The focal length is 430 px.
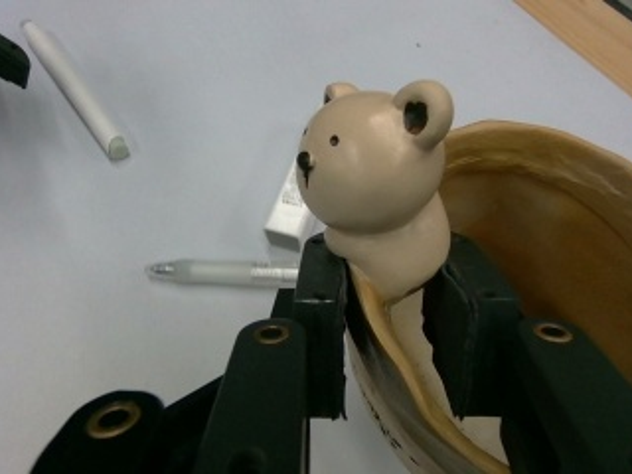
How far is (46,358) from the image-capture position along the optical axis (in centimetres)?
20.5

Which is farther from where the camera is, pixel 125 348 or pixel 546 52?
pixel 546 52

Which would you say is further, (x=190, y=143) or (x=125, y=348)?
(x=190, y=143)

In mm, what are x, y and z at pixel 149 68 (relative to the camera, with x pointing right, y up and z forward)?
(-113, 115, 300)

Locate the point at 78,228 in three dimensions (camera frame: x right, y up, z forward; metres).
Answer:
(-0.127, 0.005, 0.239)

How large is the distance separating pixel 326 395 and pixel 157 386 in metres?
0.146

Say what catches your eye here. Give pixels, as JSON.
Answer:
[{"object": "tan bear bowl", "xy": [623, 277]}]

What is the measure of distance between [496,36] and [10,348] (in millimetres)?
349

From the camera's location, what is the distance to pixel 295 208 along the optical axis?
0.214m

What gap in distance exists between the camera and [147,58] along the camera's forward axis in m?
0.306

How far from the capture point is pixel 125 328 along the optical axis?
0.687 feet

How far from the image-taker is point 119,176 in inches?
10.05

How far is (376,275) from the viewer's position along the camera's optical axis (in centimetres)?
8.3

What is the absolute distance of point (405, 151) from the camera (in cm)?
6.9

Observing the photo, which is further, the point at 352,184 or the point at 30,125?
the point at 30,125

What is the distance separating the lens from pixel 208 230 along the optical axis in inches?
9.21

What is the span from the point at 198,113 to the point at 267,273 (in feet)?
0.414

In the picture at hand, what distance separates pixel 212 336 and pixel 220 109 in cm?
14.7
